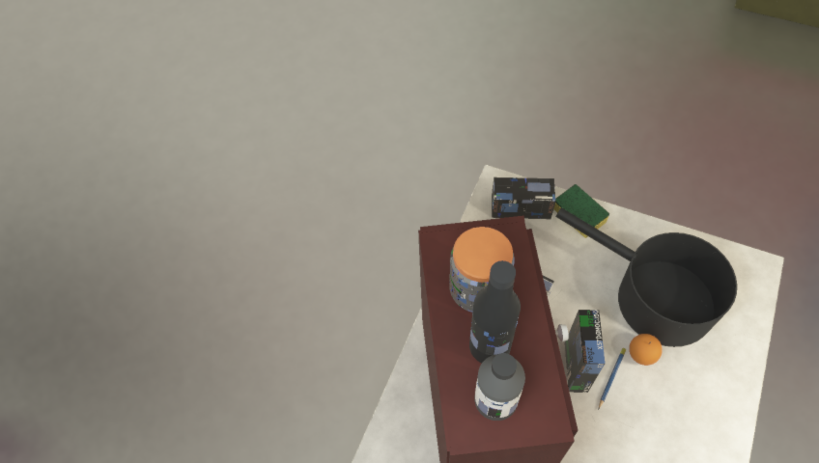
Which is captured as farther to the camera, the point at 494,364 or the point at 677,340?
the point at 677,340

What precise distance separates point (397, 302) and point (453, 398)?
126.9cm

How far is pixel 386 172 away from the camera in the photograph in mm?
2503

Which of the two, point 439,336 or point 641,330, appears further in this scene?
point 641,330

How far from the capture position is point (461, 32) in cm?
285.4

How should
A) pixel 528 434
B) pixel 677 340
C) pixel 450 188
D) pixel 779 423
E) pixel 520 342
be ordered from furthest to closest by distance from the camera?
1. pixel 450 188
2. pixel 779 423
3. pixel 677 340
4. pixel 520 342
5. pixel 528 434

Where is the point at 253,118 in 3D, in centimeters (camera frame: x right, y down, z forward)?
(-59.6, -43.3, 265.5)

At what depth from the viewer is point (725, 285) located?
1364 millimetres

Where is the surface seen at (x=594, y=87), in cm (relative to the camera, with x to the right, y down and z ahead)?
(71.2, -55.6, 267.7)

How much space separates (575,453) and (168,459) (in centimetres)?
125.9

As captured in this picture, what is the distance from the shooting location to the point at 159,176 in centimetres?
252.8

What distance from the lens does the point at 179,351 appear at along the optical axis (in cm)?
217.4

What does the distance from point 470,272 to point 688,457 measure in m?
0.645

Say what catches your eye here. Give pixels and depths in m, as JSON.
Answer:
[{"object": "box", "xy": [584, 351], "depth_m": 1.212}]

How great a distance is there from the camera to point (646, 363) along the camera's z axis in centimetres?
133.0

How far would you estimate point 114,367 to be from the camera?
215.5 centimetres

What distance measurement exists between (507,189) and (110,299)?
145.6 centimetres

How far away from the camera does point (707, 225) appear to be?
234.4 centimetres
